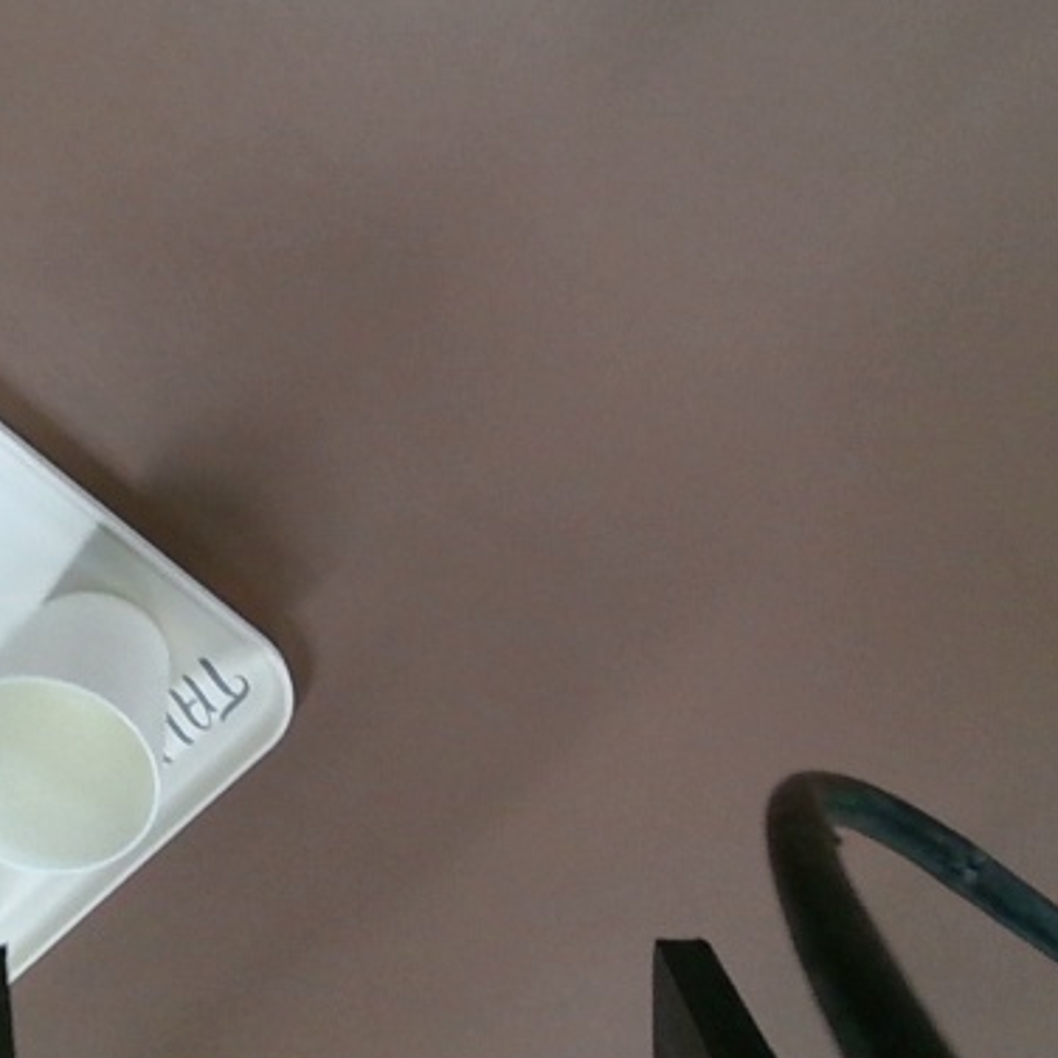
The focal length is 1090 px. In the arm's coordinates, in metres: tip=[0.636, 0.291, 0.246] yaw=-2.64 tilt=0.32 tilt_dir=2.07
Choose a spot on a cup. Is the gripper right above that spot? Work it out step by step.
Cup: pixel (43, 755)
Where the gripper would land: (363, 430)
Error right in the image ≈ -0.113 m
Error up in the image ≈ -0.099 m
Image right, in the arm's axes = (cos(yaw), sin(yaw)) = (cos(-2.64), sin(-2.64)) = (-0.877, -0.481)
Image up, in the arm's axes = (-sin(yaw), cos(yaw)) = (0.481, -0.877)
Move = error right × image right + error up × image up = -0.113 × (-0.877, -0.481) + (-0.099) × (0.481, -0.877) = (0.051, 0.141) m
Target = tip + move = (0.636, 0.291) + (0.051, 0.141) = (0.687, 0.432) m
Length of the move = √(0.051² + 0.141²) = 0.150 m
Lined up (within 0.02 m)? 0.150 ≥ 0.02, so no
